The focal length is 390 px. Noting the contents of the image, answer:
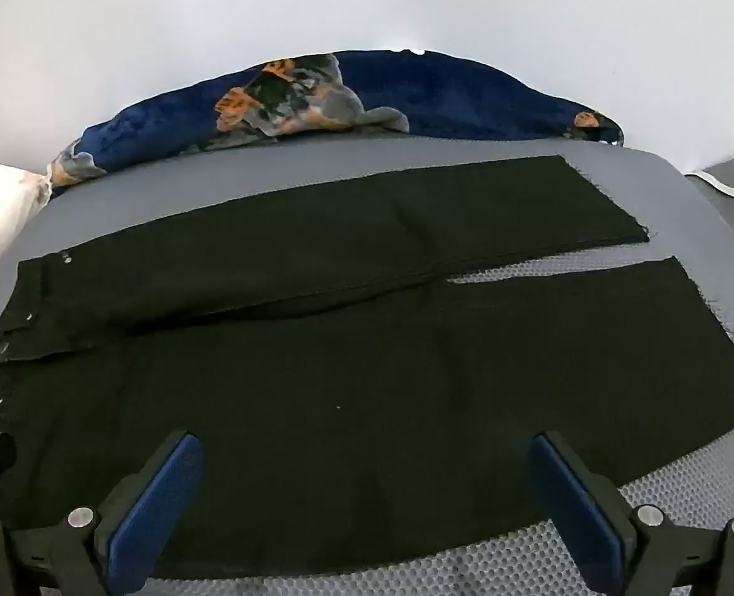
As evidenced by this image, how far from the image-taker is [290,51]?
534 millimetres

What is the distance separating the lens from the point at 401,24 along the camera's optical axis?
1.647 feet

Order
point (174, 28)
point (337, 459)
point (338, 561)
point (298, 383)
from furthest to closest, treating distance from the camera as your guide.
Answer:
point (174, 28), point (298, 383), point (337, 459), point (338, 561)

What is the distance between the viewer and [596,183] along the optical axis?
44.8cm

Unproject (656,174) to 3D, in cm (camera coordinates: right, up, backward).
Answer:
(47.3, 21.1, -48.2)

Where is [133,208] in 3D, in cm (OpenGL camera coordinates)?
(-32.8, 13.1, -46.8)

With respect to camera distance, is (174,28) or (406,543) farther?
(174,28)

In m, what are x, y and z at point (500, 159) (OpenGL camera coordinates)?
(0.182, 0.191, -0.487)

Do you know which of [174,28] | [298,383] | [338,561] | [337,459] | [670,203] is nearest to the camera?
[338,561]

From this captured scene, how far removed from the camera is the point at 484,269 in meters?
0.339

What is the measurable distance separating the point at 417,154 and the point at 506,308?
289mm

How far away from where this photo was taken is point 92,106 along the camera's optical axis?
1.841ft

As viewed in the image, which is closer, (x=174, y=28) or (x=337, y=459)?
(x=337, y=459)

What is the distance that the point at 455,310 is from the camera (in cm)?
29.8

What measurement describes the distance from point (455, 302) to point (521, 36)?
0.509 meters

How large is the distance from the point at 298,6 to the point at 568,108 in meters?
0.462

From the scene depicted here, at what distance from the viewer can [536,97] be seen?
521mm

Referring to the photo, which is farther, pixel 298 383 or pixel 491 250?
pixel 491 250

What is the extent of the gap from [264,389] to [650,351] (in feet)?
1.005

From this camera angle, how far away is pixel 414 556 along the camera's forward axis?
178mm

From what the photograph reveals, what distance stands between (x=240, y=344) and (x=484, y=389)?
18.2 cm

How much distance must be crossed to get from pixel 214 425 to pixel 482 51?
2.086ft

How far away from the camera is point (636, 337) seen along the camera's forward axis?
26.7 cm
